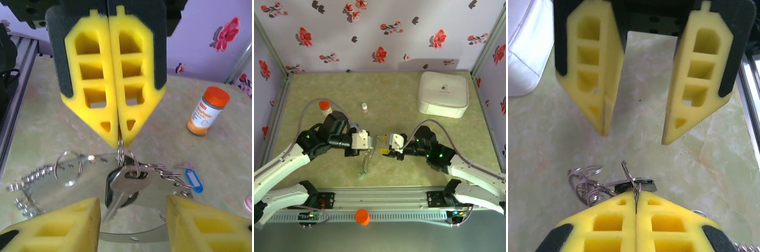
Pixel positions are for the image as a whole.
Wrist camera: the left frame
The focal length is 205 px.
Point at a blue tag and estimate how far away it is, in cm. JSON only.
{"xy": [194, 181], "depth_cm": 37.6}
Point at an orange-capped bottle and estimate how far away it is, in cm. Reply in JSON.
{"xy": [207, 109], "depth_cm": 43.6}
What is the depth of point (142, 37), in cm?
9.2
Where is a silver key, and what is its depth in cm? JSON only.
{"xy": [136, 183], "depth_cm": 11.3}
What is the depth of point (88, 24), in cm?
8.8
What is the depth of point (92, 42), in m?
0.095
